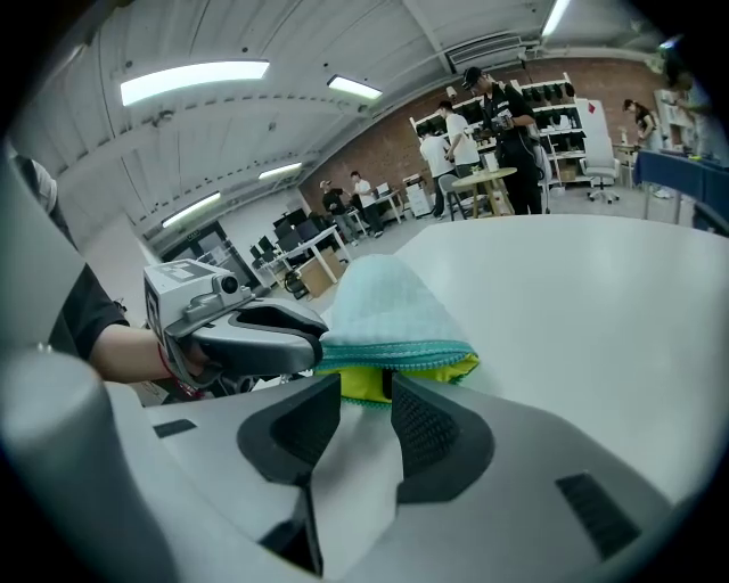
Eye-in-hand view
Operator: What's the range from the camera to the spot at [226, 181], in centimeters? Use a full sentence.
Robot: Relative to the camera, the spot at [226, 181] sits at a depth of 268.0 cm.
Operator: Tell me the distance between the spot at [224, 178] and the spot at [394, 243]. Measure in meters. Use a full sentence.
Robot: The 3D distance between the spot at [224, 178] and the spot at [394, 243] comes to 3.824 m.
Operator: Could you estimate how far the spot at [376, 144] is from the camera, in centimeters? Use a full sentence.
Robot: Looking through the camera, the spot at [376, 144] is about 350.7 cm away.
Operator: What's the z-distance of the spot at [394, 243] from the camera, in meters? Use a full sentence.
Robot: Measured from the camera, the spot at [394, 243] is 3.039 m away.
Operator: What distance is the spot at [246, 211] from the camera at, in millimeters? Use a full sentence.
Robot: The spot at [246, 211] appears at a camera distance of 4366 mm.
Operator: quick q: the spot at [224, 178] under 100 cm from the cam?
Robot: No.
